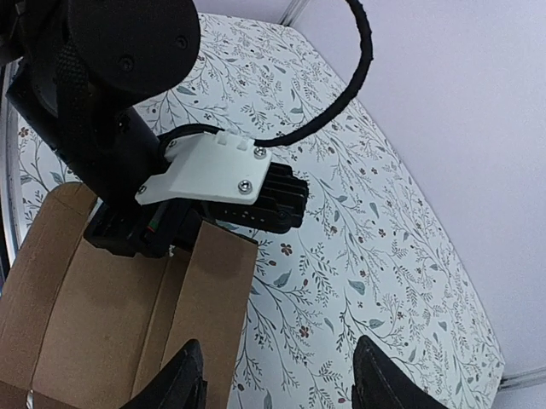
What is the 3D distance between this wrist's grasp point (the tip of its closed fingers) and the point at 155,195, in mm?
105

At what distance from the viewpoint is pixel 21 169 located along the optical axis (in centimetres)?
23.4

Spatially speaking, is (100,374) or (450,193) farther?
(450,193)

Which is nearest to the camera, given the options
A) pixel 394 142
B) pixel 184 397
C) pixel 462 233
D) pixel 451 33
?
pixel 184 397

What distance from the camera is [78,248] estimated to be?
0.698 feet

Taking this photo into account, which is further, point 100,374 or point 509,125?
point 509,125

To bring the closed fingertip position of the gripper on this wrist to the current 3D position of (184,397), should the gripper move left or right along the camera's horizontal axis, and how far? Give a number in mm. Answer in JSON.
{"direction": "left", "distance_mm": 29}

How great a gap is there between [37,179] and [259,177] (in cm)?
26.4

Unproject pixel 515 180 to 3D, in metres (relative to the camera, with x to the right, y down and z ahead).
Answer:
(0.492, -0.046, 0.450)

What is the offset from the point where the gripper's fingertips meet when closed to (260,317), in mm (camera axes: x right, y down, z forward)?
(-16, 72, 206)

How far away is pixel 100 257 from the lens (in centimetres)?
22.4

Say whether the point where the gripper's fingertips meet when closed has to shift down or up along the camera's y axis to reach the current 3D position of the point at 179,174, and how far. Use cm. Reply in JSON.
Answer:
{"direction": "up", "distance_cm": 6.8}

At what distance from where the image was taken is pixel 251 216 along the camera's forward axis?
0.16 meters

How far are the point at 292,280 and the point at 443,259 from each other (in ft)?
1.27

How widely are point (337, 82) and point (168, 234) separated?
0.65 m

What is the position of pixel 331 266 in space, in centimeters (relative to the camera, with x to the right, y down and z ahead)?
(7.7, 8.6, 38.2)

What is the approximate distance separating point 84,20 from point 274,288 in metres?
0.31

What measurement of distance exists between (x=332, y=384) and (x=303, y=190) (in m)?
0.26

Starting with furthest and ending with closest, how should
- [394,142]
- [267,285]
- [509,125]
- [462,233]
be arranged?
[394,142] → [462,233] → [509,125] → [267,285]

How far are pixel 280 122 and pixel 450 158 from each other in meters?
0.39

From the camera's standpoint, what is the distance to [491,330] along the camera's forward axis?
1.711 ft

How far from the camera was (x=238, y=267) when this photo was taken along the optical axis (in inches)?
8.43

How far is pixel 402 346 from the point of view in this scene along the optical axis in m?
0.37

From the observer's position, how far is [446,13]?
1.502 feet

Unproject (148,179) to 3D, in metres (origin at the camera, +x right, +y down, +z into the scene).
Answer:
(-0.074, -0.014, 0.160)

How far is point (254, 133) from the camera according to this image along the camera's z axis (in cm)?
43.7
